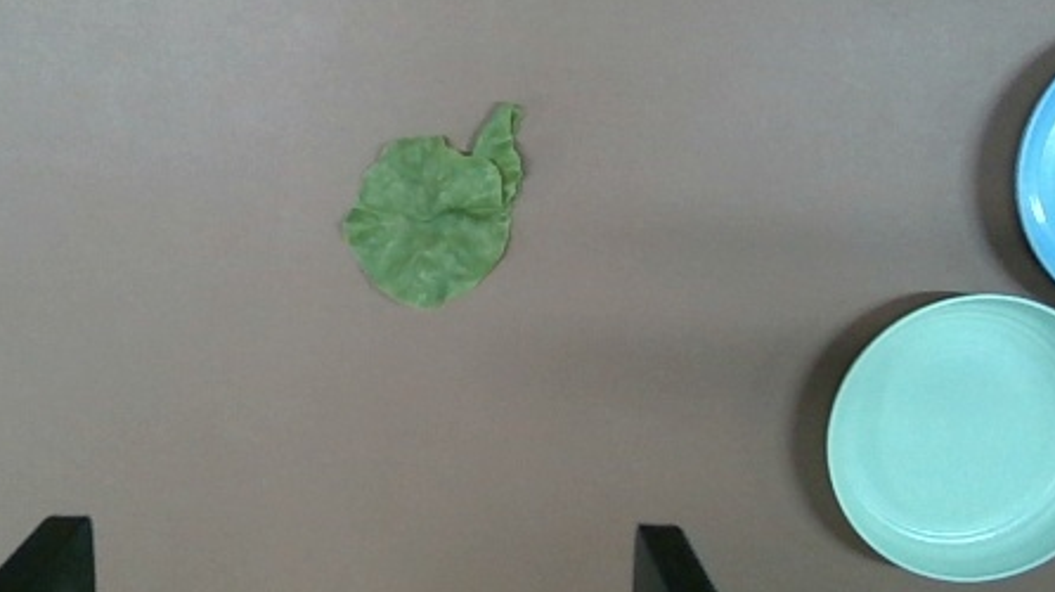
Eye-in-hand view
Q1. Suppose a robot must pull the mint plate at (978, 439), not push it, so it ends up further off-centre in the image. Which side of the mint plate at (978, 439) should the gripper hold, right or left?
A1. Right

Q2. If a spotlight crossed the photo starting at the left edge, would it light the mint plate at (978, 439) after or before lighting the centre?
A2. After

